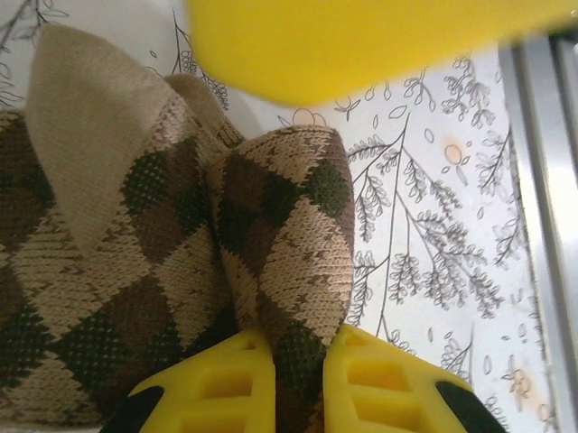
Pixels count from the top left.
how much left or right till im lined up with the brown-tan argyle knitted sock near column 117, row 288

Left 0.040 m.

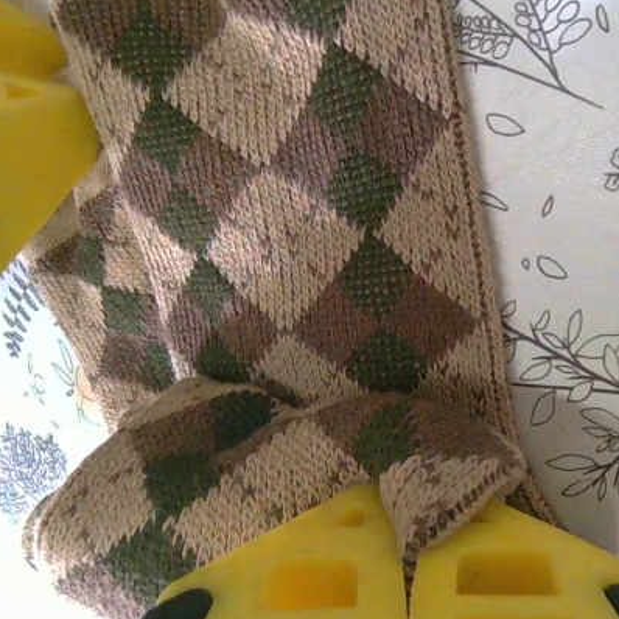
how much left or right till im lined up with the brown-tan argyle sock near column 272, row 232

Left 0.024 m.

